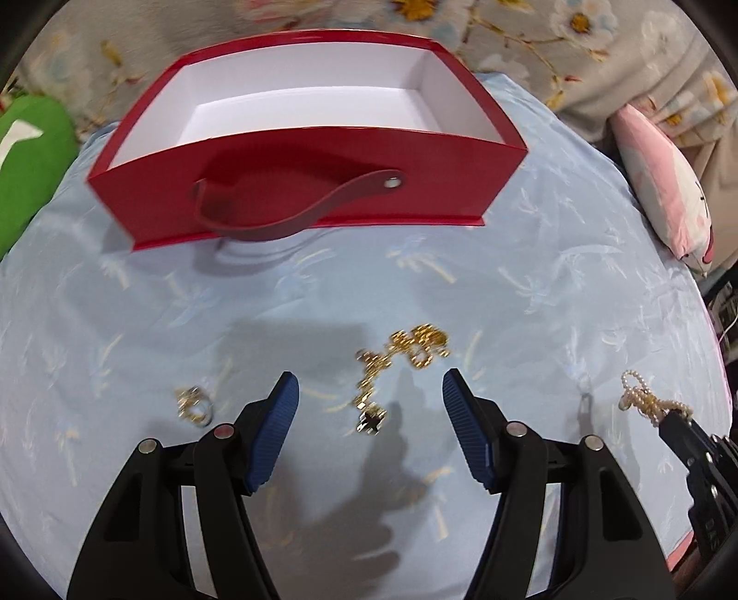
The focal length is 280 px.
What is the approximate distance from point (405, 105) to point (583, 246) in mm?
281

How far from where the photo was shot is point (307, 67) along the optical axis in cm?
26.9

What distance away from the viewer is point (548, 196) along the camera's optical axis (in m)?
0.294

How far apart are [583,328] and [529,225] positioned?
4.70 inches

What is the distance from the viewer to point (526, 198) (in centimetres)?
28.1

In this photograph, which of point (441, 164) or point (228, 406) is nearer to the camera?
point (228, 406)

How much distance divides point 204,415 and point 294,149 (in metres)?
0.168

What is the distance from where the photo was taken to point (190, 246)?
0.197 metres

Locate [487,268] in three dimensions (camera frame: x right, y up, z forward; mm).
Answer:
(97, 25, 219)

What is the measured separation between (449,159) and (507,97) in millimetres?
375

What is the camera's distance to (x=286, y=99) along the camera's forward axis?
0.285 metres

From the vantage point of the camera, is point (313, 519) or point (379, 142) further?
point (379, 142)

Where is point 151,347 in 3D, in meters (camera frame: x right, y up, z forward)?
(-0.151, -0.033, 0.153)

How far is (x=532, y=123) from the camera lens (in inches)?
14.06

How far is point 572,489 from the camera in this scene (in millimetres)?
52

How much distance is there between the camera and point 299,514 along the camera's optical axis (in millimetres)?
120

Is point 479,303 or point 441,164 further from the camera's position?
point 479,303

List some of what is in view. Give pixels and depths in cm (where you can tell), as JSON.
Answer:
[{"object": "red box", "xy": [305, 180], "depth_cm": 17.3}, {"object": "small ring", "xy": [196, 406]}, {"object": "dark pendant", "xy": [371, 421], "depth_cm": 15.3}, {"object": "gold chain", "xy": [400, 343]}, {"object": "blue cloth", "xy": [531, 286], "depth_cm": 21.6}]
